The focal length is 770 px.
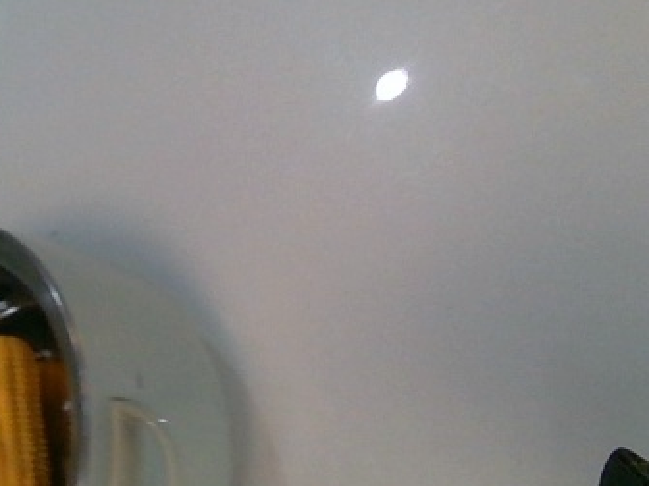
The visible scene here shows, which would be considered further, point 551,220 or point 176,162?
point 176,162

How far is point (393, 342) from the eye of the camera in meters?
0.414

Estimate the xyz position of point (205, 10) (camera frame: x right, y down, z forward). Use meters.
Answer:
(-0.085, -0.163, 0.545)

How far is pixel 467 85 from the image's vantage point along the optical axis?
44.8 centimetres

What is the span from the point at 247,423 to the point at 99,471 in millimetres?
133

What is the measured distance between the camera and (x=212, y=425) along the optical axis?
403mm

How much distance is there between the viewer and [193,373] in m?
0.403

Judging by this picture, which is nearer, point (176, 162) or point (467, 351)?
point (467, 351)

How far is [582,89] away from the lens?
0.422 metres

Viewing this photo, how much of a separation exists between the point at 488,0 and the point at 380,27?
63 mm

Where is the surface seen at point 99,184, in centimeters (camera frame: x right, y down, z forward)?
(-15.9, -4.2, 53.1)

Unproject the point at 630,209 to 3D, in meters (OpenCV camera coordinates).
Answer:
(0.144, -0.015, 0.390)

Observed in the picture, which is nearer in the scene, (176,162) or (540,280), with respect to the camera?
(540,280)

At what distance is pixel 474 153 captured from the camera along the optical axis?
432 millimetres

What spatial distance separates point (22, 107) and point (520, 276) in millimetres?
406

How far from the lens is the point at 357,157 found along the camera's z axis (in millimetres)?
459

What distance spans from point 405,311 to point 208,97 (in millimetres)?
207

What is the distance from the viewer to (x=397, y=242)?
0.432 meters

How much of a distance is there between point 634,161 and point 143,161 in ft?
0.985

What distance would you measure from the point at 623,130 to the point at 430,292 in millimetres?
122

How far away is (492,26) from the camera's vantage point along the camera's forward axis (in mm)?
455
